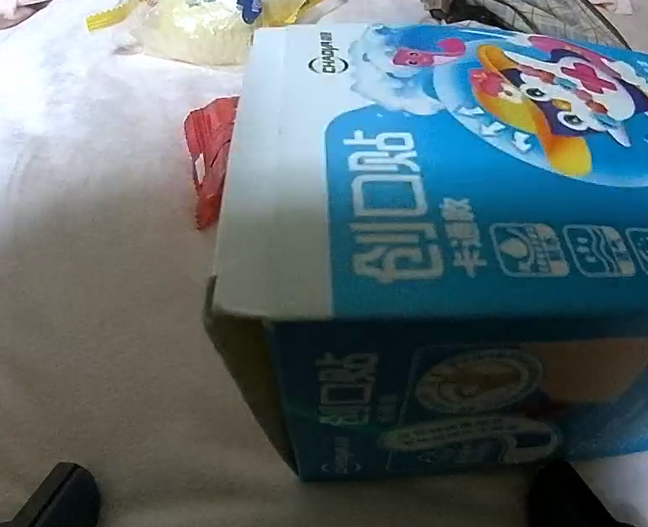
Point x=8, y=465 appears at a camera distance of 10.4 centimeters.
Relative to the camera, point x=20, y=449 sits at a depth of 10.7 centimeters.
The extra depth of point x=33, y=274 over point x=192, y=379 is 2.6 centimeters.
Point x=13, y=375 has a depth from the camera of 12.1 centimeters.
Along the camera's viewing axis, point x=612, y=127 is 8.0 centimeters out.
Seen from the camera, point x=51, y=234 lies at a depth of 15.3 centimeters.
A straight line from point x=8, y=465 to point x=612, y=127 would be 15.2 centimeters long.
